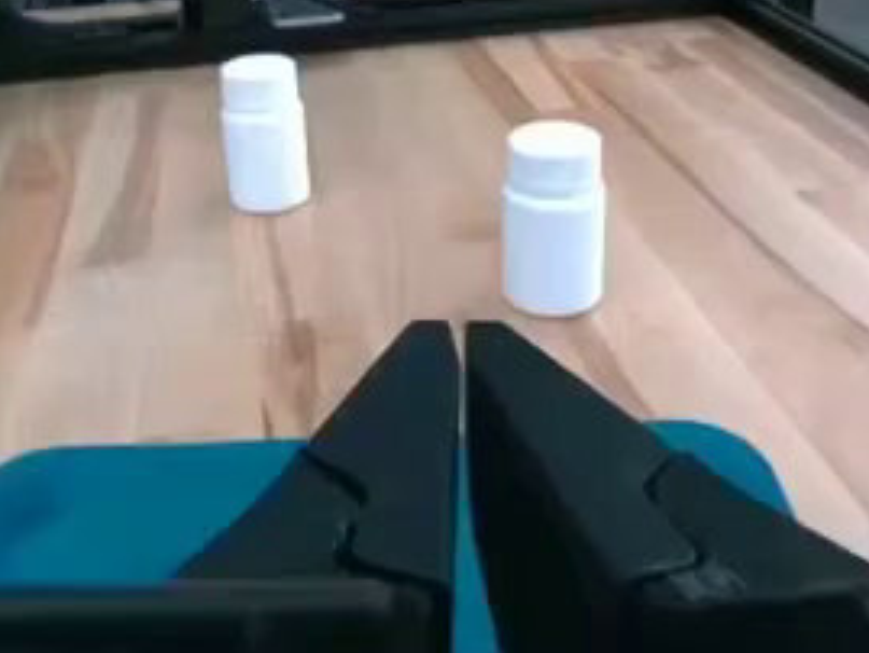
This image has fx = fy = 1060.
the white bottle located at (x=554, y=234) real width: 3.8 cm
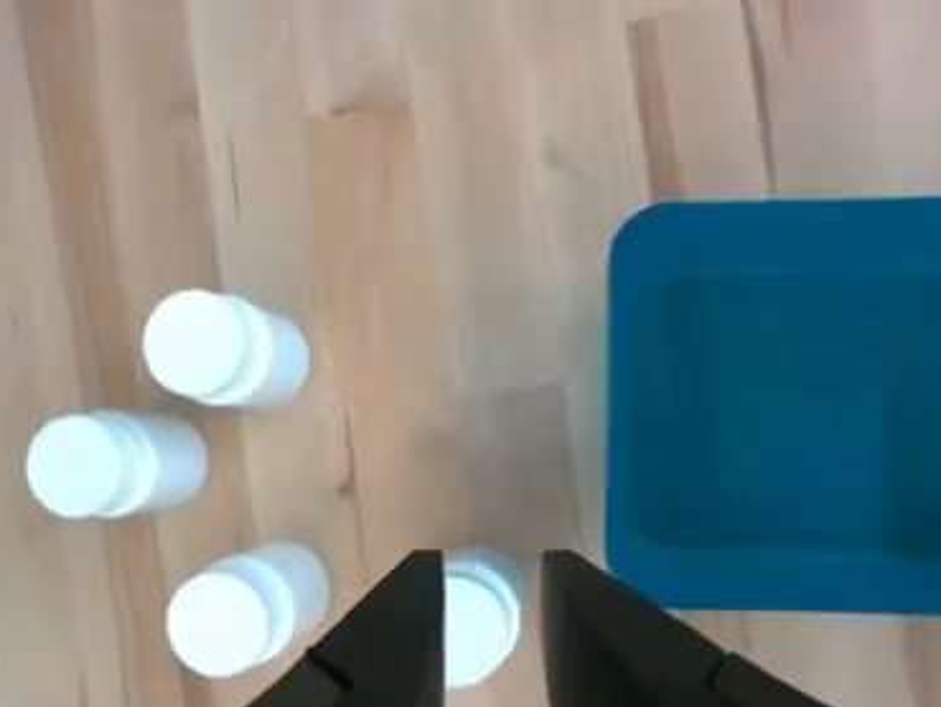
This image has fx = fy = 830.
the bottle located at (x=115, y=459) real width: 3.8 cm
